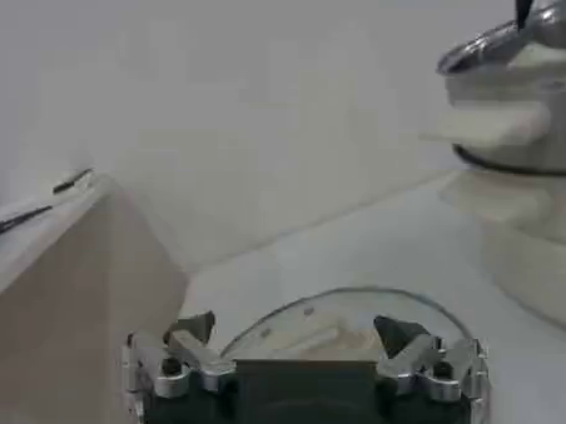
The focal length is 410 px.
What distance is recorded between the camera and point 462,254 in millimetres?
481

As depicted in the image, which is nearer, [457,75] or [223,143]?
[457,75]

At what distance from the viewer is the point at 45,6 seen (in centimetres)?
55.0

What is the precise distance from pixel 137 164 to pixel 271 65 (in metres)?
0.253

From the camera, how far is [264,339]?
45.6 centimetres

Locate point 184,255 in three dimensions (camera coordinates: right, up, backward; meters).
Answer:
(-0.168, -0.075, -0.703)

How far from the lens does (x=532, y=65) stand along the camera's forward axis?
256 millimetres

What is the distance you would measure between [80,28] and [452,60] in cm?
48.2

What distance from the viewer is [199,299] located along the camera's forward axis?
0.628 meters

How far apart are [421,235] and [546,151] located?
0.287 m

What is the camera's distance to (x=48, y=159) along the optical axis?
24.43 inches

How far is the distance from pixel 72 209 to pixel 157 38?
0.865 feet

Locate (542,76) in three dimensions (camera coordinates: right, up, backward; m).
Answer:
(0.157, 0.082, -0.253)

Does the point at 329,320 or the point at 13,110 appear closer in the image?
the point at 329,320

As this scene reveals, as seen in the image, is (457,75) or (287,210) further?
(287,210)

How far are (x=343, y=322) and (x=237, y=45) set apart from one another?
41.8 centimetres

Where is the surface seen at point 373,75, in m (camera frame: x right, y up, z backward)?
(0.136, 0.204, -0.622)

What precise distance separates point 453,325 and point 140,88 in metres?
0.511

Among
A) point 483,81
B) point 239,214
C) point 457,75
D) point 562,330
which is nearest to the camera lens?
point 483,81

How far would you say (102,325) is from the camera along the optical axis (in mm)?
726

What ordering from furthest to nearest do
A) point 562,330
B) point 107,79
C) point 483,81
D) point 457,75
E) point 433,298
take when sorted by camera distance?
point 107,79, point 433,298, point 562,330, point 457,75, point 483,81

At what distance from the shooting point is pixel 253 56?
1.960ft

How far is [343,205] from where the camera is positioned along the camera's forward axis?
69.6 cm
